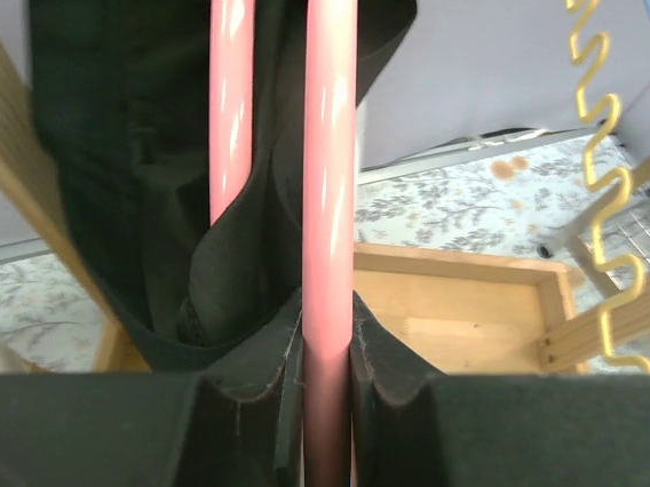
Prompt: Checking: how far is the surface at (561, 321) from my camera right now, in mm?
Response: Around 571 mm.

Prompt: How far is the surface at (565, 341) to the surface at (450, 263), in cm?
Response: Best guess: 16.7 cm.

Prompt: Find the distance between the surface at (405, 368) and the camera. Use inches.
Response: Around 3.2 in.

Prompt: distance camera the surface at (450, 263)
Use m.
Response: About 0.592 m.

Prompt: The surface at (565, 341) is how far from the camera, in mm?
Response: 539 mm or so.

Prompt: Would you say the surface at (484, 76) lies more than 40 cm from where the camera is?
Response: yes

